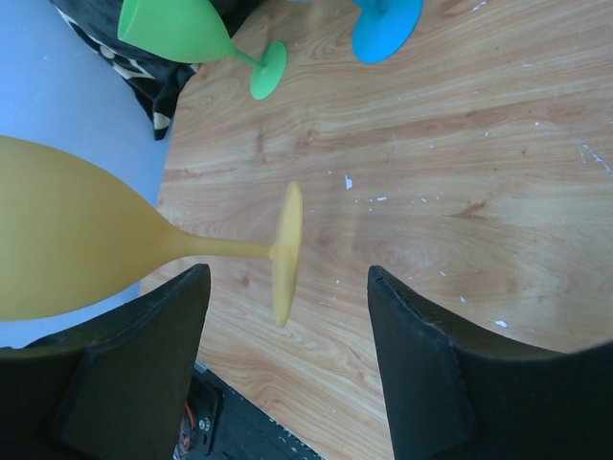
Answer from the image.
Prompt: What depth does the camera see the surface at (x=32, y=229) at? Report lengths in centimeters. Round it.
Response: Close to 14 centimeters.

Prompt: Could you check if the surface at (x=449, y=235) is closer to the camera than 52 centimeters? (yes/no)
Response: Yes.

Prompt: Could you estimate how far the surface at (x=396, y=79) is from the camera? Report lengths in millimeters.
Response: The surface at (x=396, y=79) sits about 308 millimeters away.

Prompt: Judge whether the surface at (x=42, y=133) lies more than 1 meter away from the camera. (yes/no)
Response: No.

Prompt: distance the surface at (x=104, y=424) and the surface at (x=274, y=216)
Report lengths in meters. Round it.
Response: My estimate is 0.34 meters.

